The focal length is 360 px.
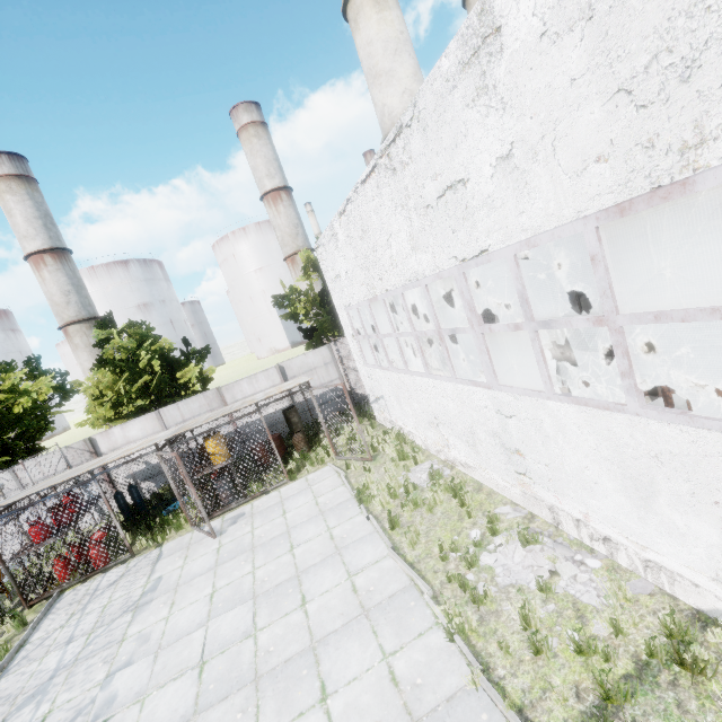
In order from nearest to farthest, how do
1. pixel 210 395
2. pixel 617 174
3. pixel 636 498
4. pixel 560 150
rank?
pixel 617 174, pixel 560 150, pixel 636 498, pixel 210 395

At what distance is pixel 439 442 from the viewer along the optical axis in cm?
1050

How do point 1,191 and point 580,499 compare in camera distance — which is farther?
point 1,191

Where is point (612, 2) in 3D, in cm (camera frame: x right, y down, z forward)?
(219, -313, 315)

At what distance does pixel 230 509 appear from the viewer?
1263 centimetres

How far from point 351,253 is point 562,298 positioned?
6796 mm

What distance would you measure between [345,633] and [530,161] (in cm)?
767

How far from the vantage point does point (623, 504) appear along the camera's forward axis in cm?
513

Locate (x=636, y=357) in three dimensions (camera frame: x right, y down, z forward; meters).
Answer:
(7.34, -0.11, 9.60)

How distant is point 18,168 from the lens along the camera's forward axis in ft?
169

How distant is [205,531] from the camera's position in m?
11.3

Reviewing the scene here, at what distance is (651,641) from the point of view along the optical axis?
14.8ft

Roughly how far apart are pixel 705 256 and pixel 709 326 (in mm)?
1604

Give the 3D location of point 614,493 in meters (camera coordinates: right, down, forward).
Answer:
(3.65, 1.91, 5.21)

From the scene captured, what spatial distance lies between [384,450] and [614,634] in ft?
27.9

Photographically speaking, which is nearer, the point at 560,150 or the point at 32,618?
the point at 560,150

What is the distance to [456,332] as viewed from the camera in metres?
7.51

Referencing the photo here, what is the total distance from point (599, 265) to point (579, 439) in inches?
105

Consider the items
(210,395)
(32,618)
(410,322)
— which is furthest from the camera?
(210,395)

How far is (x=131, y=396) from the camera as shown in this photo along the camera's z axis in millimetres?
17656

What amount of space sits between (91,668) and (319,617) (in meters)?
5.15

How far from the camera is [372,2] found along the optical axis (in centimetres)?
1608

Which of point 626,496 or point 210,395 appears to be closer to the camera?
point 626,496
